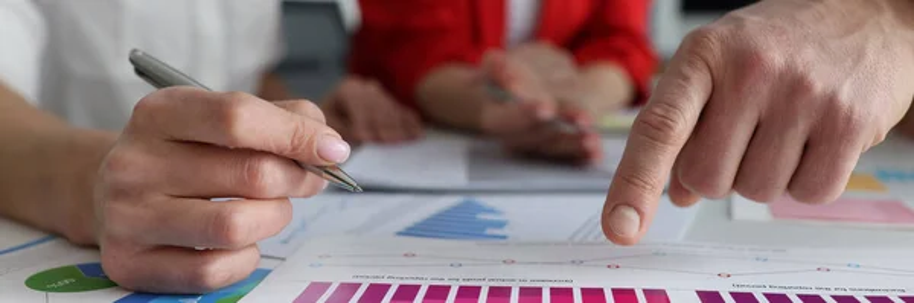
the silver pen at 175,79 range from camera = 546 mm
